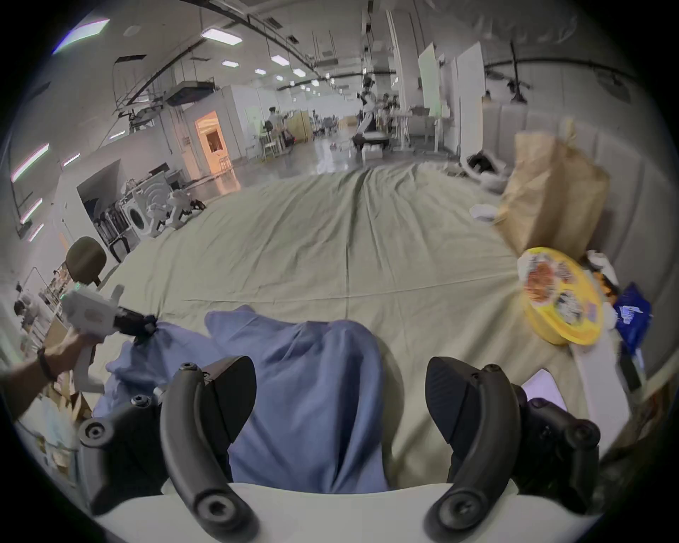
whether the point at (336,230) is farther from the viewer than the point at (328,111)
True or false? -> False
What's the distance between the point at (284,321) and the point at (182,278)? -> 36.3 centimeters
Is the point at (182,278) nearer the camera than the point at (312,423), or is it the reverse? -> The point at (312,423)
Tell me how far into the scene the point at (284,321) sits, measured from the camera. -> 29.3 centimeters
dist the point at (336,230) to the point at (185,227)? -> 75.9 centimeters
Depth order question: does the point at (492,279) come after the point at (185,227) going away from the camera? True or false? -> False
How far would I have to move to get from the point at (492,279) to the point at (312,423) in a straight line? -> 34.3 centimeters
